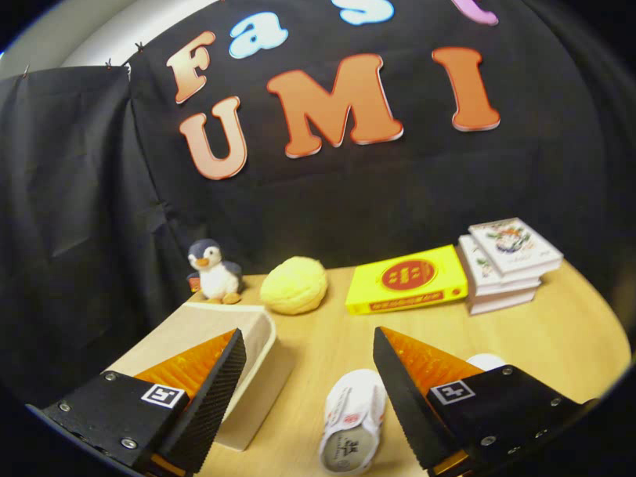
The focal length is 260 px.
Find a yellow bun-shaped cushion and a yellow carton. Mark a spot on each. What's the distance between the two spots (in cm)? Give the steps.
Yellow bun-shaped cushion: at (294, 287), depth ≈ 56.2 cm
Yellow carton: at (420, 279), depth ≈ 50.8 cm
Gap in the image plane ≈ 27.3 cm
Depth gap = 56.2 - 50.8 = 5.4 cm
Distance = sqrt(gap in the image plane^2 + depth gap^2) = sqrt(27.3^2 + 5.4^2) = 27.8 cm
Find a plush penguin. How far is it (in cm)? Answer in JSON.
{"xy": [222, 281], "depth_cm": 70.9}
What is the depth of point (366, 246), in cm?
80.3
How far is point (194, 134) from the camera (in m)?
0.854
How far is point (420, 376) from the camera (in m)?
0.086
